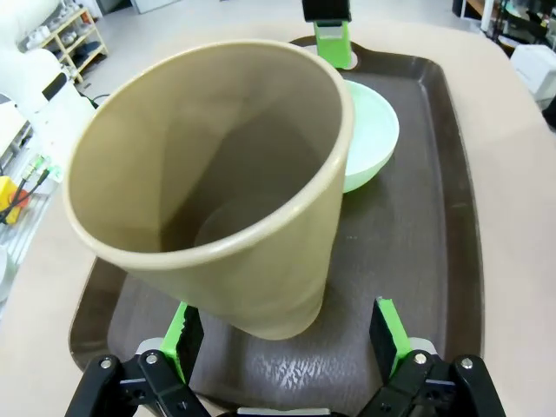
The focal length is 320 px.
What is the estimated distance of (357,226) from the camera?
23.6cm

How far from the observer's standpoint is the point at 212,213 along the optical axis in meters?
0.166

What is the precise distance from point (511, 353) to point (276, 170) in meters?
0.202

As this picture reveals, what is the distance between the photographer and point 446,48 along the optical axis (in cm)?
36.7

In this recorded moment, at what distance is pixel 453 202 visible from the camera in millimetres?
224

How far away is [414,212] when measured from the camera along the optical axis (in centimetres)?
23.5

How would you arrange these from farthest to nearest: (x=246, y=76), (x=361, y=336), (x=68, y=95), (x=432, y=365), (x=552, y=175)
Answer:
(x=68, y=95) > (x=552, y=175) > (x=361, y=336) > (x=246, y=76) > (x=432, y=365)

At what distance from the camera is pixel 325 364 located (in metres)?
0.187

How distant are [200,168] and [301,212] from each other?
0.305ft

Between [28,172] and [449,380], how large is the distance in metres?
0.701

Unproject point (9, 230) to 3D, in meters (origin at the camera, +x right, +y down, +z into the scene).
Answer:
(-0.588, 0.032, 0.497)

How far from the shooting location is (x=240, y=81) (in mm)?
118

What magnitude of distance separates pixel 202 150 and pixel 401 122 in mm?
221

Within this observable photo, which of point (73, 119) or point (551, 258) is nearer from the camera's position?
point (551, 258)

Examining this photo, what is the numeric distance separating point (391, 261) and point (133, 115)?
0.189 meters

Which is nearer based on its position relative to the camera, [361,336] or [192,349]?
[192,349]

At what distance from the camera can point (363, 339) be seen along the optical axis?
0.630 feet

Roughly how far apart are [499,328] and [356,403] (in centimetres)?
11.3

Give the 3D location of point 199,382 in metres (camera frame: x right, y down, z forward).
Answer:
(-0.056, 0.114, 0.190)

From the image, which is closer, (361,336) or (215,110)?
(215,110)

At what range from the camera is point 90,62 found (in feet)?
8.238

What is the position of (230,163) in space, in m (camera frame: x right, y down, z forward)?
(-0.025, -0.025, 0.151)

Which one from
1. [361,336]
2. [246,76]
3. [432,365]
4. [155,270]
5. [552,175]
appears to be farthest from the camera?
[552,175]
